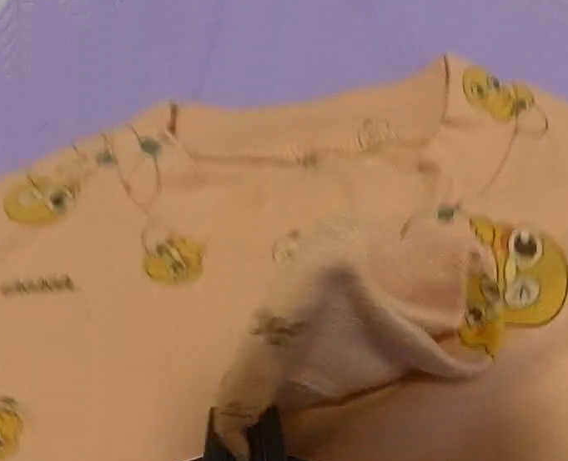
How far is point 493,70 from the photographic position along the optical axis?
19.5 cm

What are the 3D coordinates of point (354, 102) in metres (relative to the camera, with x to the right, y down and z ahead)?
(0.027, -0.048, 0.187)

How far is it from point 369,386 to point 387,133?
0.296 feet

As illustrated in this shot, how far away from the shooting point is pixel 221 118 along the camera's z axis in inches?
7.71

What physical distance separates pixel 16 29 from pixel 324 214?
0.276 meters

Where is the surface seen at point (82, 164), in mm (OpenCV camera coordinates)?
(-79, -28, 193)

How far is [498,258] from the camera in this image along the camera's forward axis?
13.6 centimetres

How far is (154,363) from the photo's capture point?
14.2 cm

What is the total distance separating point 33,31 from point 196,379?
27.3 centimetres

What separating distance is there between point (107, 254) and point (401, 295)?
10.3 centimetres

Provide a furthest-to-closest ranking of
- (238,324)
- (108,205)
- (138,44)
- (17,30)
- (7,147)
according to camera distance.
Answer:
1. (17,30)
2. (138,44)
3. (7,147)
4. (108,205)
5. (238,324)

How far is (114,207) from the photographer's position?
178 millimetres

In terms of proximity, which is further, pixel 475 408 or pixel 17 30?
pixel 17 30

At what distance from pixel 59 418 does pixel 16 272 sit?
0.064 metres

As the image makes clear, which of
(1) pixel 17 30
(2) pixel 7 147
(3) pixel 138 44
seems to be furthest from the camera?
(1) pixel 17 30

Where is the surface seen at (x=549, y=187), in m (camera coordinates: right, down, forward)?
(0.082, -0.015, 0.145)

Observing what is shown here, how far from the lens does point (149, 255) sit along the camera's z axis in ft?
0.543

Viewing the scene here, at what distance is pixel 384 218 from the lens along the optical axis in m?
0.153

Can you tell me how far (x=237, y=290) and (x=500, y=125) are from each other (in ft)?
0.336

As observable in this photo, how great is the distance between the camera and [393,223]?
5.92 inches

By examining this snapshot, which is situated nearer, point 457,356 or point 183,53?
point 457,356

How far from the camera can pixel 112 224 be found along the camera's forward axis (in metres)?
0.175

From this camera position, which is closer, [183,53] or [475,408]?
[475,408]
